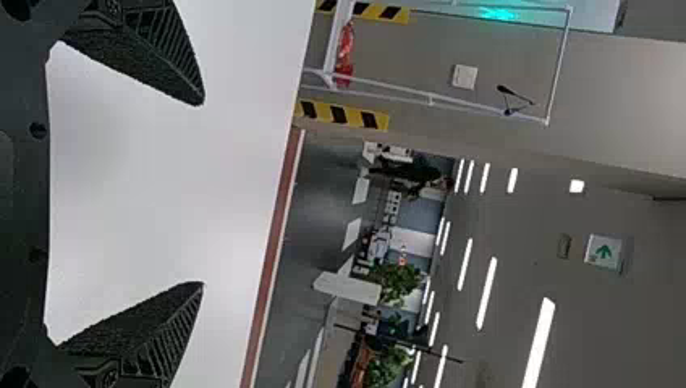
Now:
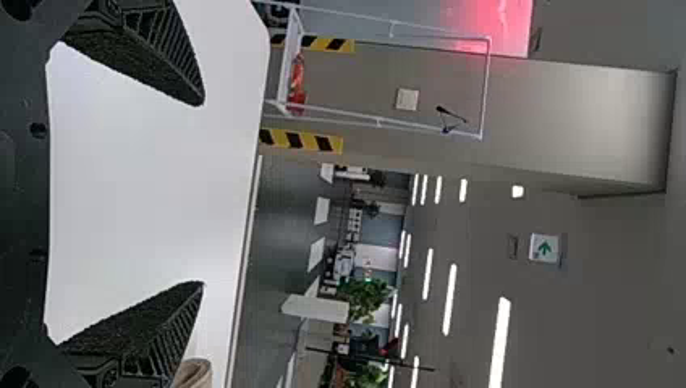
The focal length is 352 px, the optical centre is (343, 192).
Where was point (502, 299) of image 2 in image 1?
[545, 301]
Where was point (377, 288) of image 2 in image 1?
[410, 273]
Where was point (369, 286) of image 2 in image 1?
[402, 271]
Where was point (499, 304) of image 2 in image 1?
[541, 306]
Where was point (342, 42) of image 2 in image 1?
[396, 11]
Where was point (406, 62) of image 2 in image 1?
[468, 34]
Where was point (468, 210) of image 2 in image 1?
[516, 203]
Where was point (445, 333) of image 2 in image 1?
[478, 328]
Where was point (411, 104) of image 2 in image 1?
[469, 82]
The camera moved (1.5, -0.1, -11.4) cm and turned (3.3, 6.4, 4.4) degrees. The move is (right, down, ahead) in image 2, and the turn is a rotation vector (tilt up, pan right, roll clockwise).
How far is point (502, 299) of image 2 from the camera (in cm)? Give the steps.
Same point in image 1: (545, 301)
Lens distortion: small
Without the rotation = (545, 301) rotated by (-3.3, -6.4, -4.4) degrees = (507, 303)
Parallax in x = 507 - 502 = 5 px, too small to triangulate
Estimated depth: about 395.5 cm
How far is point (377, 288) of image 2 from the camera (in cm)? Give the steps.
Same point in image 1: (410, 273)
Lens distortion: small
Without the rotation = (410, 273) rotated by (-3.3, -6.4, -4.4) degrees = (377, 289)
Parallax in y = 289 - 288 = 1 px, too small to triangulate
Estimated depth: about 905.9 cm
